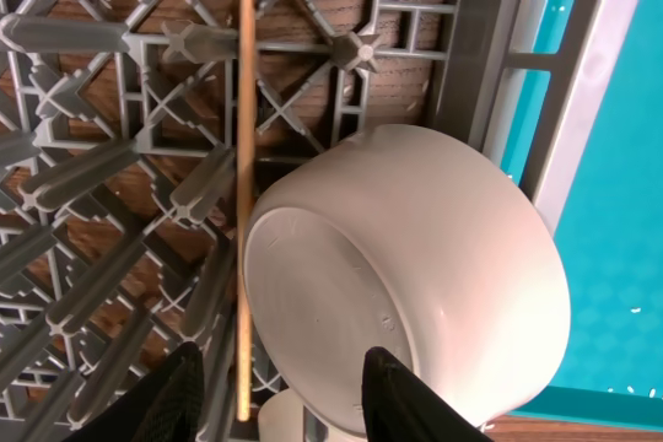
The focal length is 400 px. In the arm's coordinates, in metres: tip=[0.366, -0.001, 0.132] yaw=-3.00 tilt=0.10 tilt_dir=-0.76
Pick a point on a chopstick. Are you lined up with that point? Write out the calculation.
Chopstick: pixel (244, 184)
Spot straight below the gripper: (289, 276)
Offset right in the picture ~ -0.026 m
Offset up in the picture ~ 0.011 m
Picture right, in the arm's axes = (cos(yaw), sin(yaw)) = (cos(-3.00), sin(-3.00)) = (-0.990, -0.141)
Picture up, in the arm's axes = (-sin(yaw), cos(yaw)) = (0.141, -0.990)
Move = offset right * picture right + offset up * picture up = -0.026 * (-0.990, -0.141) + 0.011 * (0.141, -0.990) = (0.027, -0.007) m
Target = tip + move = (0.366, -0.001) + (0.027, -0.007) = (0.393, -0.008) m
Length of the move = sqrt(0.027**2 + (-0.007)**2) = 0.028 m
Lined up (within 0.02 m)? 0.028 >= 0.02, so no
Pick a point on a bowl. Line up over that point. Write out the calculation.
Bowl: pixel (443, 283)
Spot straight below the gripper: (289, 276)
Offset right in the picture ~ 0.040 m
Offset up in the picture ~ 0.016 m
Picture right, in the arm's axes = (cos(yaw), sin(yaw)) = (cos(-3.00), sin(-3.00)) = (-0.990, -0.141)
Picture up, in the arm's axes = (-sin(yaw), cos(yaw)) = (0.141, -0.990)
Move = offset right * picture right + offset up * picture up = 0.040 * (-0.990, -0.141) + 0.016 * (0.141, -0.990) = (-0.037, -0.021) m
Target = tip + move = (0.366, -0.001) + (-0.037, -0.021) = (0.329, -0.022) m
Length of the move = sqrt((-0.037)**2 + (-0.021)**2) = 0.043 m
Already lined up (within 0.02 m)? 0.043 >= 0.02, so no
